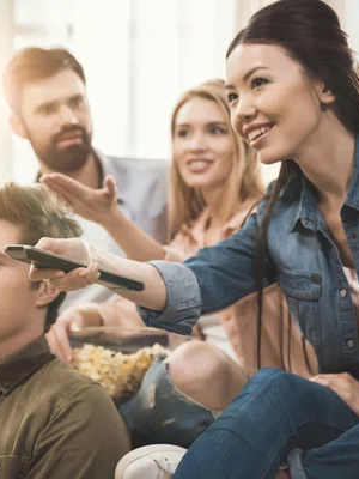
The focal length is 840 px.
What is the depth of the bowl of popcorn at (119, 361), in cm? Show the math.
Edges: (71, 343), (169, 343)
Real span: about 21.2 cm
Span in the image = 169 - 71 = 98 px
Depth = focal length * real span / span in the image = 840 * 21.2 / 98 = 181.7 cm
